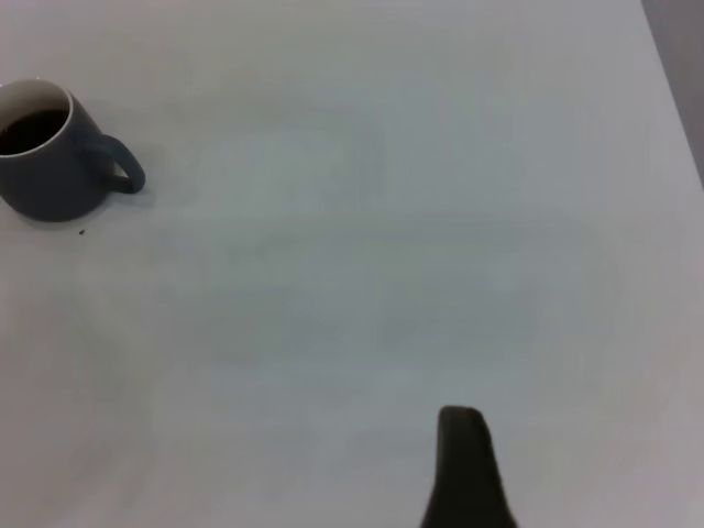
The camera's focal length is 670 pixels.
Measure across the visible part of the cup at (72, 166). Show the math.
Actual size ~ 10.4 cm
Edge pixels: (72, 96), (72, 218)
Size in pixels = 218 - 96 = 122 px
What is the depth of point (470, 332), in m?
0.511
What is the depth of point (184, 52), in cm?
66.7
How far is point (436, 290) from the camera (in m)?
0.529
